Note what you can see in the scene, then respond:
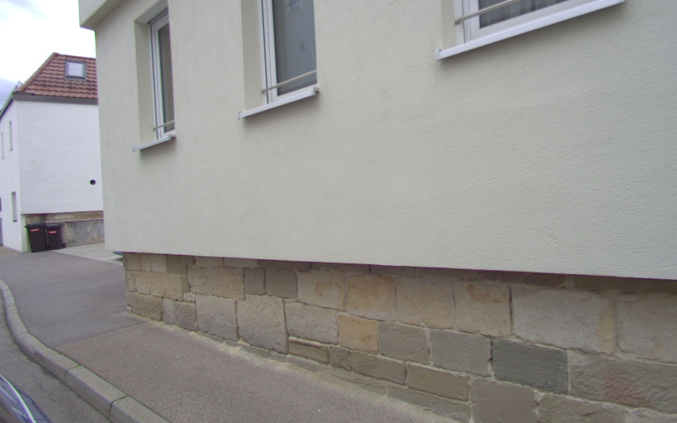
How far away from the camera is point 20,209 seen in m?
15.0

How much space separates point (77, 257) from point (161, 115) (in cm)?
1009

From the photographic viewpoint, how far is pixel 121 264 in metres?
10.2

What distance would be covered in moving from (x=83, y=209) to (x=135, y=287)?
3.72 m

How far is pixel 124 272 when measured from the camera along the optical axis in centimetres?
892

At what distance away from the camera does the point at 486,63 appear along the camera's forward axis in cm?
208

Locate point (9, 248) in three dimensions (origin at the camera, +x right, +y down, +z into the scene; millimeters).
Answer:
(-14347, 1558, 17620)

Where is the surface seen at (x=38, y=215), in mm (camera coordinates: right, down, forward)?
(-11402, 137, 15354)

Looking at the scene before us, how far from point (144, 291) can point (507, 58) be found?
59.2 ft

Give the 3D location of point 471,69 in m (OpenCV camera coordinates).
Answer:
(0.71, -0.74, 2.12)

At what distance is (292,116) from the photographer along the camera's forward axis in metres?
2.99

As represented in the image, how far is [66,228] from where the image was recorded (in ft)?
51.2

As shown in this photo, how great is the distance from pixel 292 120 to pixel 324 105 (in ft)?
1.07

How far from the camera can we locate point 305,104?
2.90m

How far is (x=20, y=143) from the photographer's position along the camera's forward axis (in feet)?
49.2

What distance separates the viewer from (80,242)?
623 inches

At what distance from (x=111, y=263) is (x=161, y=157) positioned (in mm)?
7473

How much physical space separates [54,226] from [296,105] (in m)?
15.9
